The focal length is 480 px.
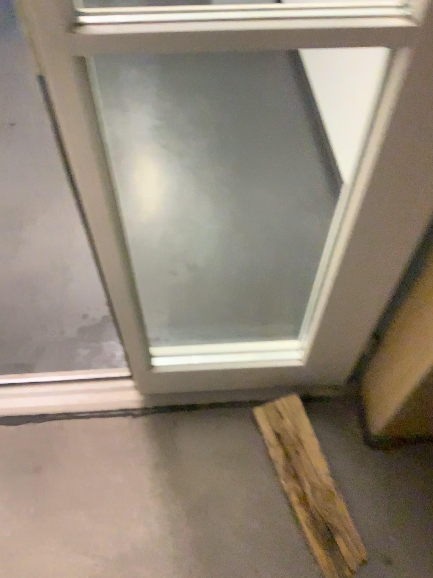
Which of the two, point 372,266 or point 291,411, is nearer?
point 372,266

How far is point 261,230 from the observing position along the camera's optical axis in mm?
1602

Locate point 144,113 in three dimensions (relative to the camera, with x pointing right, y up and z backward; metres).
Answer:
(-0.29, 0.68, -1.94)

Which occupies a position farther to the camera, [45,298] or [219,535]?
[45,298]

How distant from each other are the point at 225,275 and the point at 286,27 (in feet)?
3.26

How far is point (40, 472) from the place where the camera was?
1141 millimetres

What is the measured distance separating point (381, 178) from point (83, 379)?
905 mm

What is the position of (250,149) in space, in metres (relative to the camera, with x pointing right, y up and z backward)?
(0.13, 0.51, -1.85)

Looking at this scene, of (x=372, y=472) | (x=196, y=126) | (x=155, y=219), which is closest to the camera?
(x=372, y=472)

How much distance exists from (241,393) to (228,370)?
0.37 ft

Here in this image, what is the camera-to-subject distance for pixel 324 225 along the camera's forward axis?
1610 mm

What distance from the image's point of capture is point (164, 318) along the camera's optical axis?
1.39 m

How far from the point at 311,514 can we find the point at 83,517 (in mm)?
506

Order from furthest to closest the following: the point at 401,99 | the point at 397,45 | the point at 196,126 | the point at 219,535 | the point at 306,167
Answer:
the point at 196,126, the point at 306,167, the point at 219,535, the point at 401,99, the point at 397,45

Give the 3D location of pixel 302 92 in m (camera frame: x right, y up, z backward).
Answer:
(0.35, 0.77, -1.95)

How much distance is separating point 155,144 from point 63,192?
395 millimetres

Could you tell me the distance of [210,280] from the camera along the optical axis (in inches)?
58.2

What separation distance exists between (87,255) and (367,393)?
943mm

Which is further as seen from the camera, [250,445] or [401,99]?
[250,445]

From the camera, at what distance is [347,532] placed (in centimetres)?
104

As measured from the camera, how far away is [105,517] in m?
1.08

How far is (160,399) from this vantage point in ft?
4.03

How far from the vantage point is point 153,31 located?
21.5 inches
